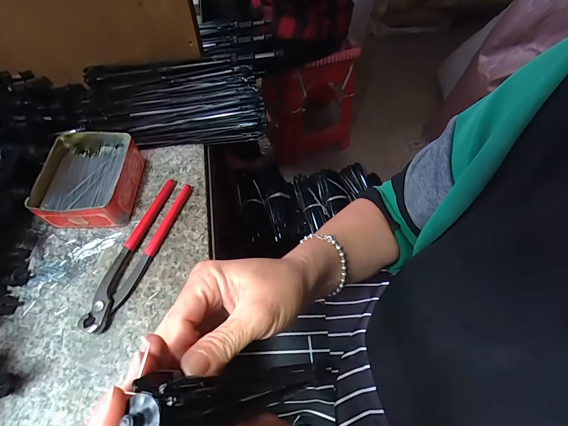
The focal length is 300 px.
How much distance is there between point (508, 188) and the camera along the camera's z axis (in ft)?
0.711

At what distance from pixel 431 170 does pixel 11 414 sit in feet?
1.509

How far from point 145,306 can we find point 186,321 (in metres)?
0.185

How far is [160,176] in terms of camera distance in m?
0.416

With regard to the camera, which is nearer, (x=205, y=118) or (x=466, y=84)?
(x=205, y=118)

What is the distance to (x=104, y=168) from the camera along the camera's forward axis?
39.1 centimetres

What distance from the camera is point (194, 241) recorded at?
36.6 cm

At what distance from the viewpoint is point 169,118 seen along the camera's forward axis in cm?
46.2

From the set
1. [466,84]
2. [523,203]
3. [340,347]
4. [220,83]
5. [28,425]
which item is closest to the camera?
[523,203]

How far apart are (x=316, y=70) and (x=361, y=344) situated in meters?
0.926

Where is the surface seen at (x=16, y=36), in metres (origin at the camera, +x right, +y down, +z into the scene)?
(-0.393, -0.259, 0.435)

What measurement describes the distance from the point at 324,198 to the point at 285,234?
0.258m

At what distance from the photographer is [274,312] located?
18.3cm

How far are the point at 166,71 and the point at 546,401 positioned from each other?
576mm

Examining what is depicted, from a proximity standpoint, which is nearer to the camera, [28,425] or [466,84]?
[28,425]

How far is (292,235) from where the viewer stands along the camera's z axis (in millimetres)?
1005

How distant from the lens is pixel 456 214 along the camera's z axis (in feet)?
0.882

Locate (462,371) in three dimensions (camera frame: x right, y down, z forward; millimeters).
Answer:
(135, 120, 225)

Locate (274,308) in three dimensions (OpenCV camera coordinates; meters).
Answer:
(-0.006, 0.059, 0.184)

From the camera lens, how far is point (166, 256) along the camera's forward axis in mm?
356

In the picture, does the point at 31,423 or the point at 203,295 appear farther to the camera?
the point at 31,423

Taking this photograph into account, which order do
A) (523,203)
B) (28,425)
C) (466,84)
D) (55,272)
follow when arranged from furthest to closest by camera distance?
(466,84), (55,272), (28,425), (523,203)

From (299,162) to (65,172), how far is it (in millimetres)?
1207
